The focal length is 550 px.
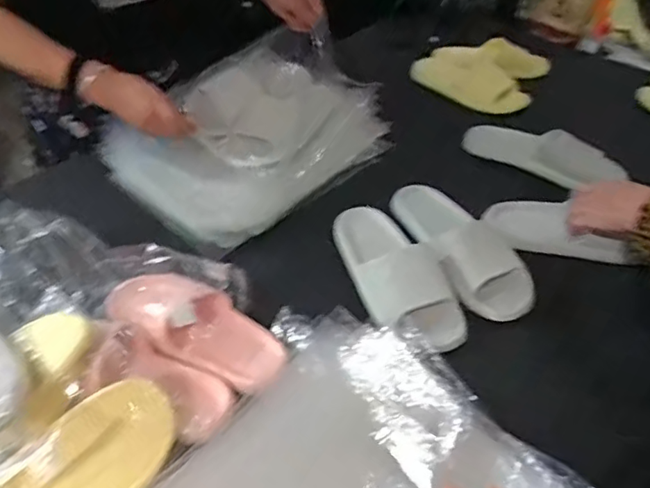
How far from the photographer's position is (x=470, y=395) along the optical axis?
594 mm

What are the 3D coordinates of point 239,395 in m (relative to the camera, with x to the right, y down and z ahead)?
(-0.101, 0.178, 0.645)

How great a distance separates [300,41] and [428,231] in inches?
19.33

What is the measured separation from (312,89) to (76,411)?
72.5cm

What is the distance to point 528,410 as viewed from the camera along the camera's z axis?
0.841m

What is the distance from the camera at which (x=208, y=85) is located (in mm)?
1010

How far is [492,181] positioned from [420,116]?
226mm

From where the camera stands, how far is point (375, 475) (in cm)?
56.9

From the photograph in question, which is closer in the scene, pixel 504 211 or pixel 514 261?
pixel 514 261

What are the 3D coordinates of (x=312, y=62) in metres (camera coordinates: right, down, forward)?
(-0.024, -0.363, 1.098)

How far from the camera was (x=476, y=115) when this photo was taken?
1.157 m

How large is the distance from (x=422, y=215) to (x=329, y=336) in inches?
11.85

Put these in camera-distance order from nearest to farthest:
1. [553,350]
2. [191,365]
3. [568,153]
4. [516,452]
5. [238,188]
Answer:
1. [516,452]
2. [191,365]
3. [553,350]
4. [238,188]
5. [568,153]

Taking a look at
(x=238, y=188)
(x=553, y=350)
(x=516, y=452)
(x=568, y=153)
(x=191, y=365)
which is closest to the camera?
(x=516, y=452)

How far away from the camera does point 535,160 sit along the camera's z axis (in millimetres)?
1000

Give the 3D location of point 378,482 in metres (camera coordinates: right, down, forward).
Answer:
(0.056, 0.245, 0.567)

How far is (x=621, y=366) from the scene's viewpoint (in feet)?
2.396

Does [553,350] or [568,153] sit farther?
[568,153]

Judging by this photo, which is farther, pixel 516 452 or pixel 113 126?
pixel 113 126

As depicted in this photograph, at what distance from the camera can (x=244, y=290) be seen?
31.14 inches

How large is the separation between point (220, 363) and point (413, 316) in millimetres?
258

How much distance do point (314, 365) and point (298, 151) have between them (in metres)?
0.547

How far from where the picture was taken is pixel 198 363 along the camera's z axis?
671mm
